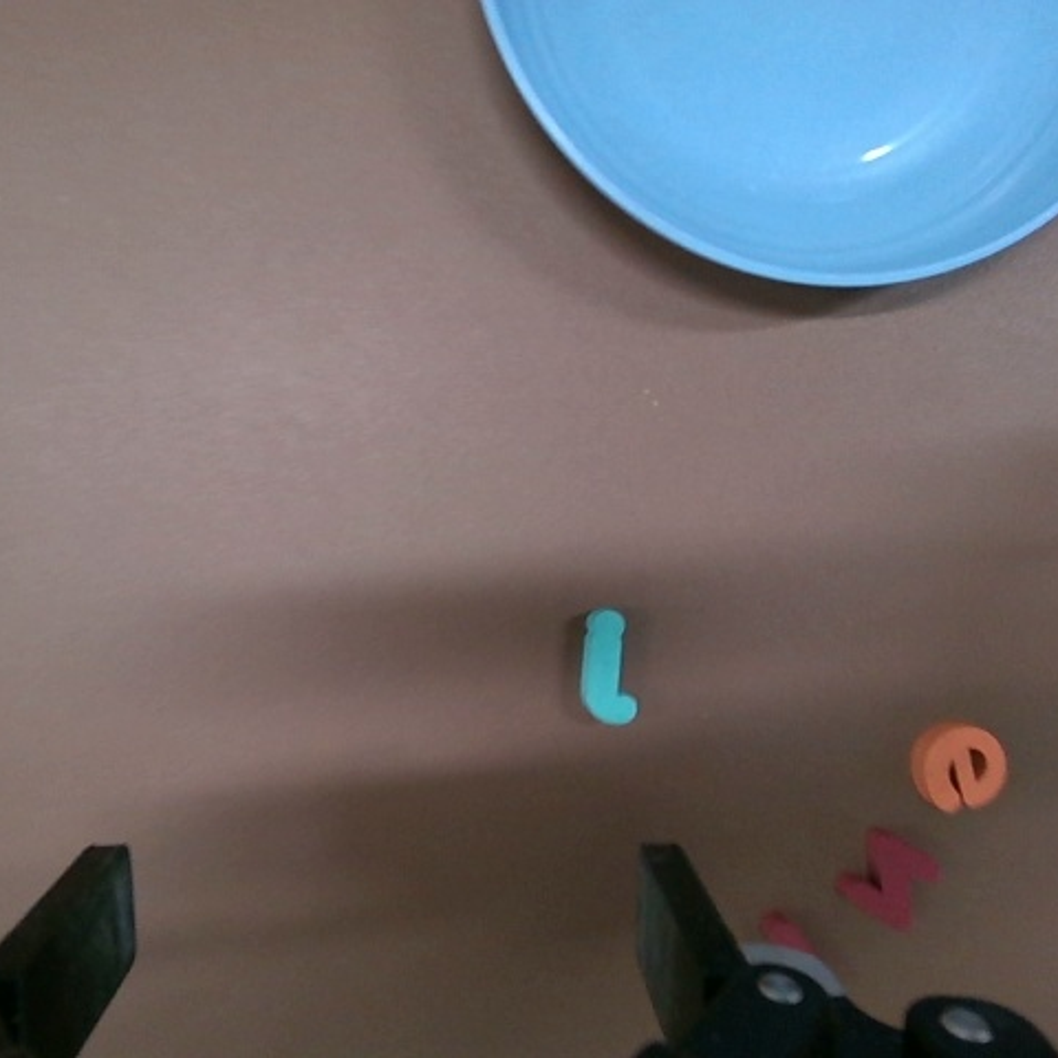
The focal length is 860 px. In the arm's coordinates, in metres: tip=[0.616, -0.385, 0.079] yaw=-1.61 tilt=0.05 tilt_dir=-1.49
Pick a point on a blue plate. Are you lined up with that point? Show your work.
Blue plate: at (810, 142)
Where the gripper would land: (391, 726)
Offset right in the picture ≈ 0.126 m
Offset up in the picture ≈ 0.166 m
Picture right, in the arm's axes = (cos(yaw), sin(yaw)) = (cos(-1.61), sin(-1.61)) = (-0.039, -0.999)
Picture up, in the arm's axes = (-sin(yaw), cos(yaw)) = (0.999, -0.039)
Move = offset right × picture right + offset up × picture up = 0.126 × (-0.039, -0.999) + 0.166 × (0.999, -0.039) = (0.161, -0.132) m
Goal = tip + move = (0.616, -0.385) + (0.161, -0.132) = (0.777, -0.517) m
Distance to move = √(0.161² + (-0.132)²) = 0.208 m
Lined up (within 0.02 m)? 0.208 ≥ 0.02, so no
